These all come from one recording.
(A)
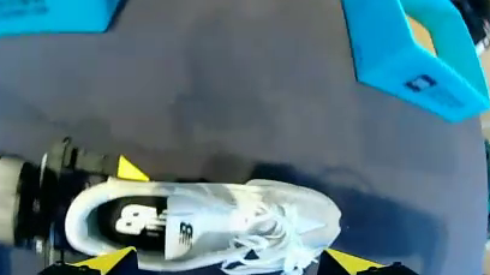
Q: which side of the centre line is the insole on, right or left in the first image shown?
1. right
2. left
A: 2
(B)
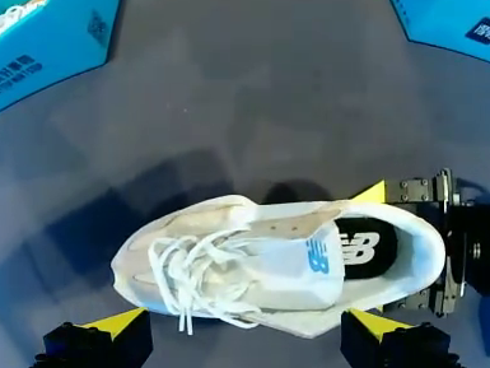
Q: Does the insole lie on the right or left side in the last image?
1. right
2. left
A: 1
